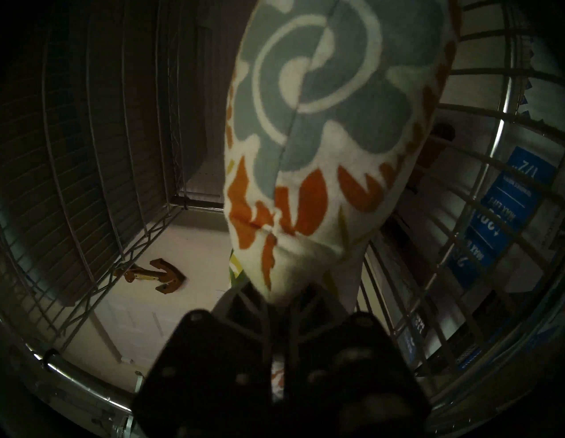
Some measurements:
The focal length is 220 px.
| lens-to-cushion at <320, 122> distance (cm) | 6.0 |
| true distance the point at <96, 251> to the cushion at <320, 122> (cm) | 38.0 |
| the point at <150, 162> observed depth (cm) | 39.8 |
